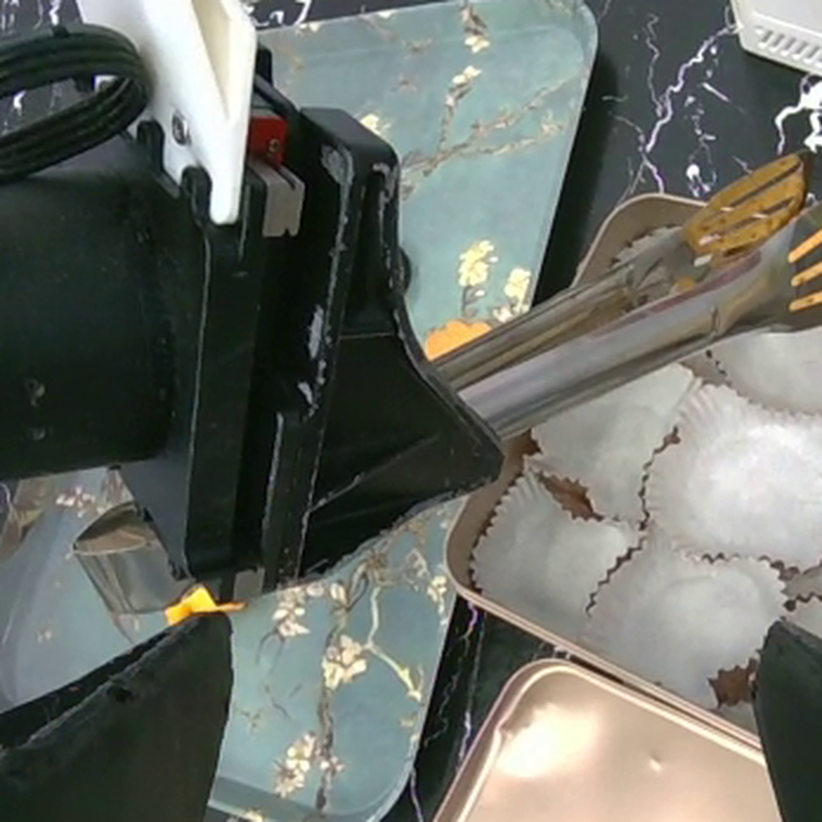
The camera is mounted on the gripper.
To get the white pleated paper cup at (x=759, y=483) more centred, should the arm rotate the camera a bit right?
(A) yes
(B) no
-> (A)
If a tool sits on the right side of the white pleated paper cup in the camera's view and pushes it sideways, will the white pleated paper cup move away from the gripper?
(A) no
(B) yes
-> (A)
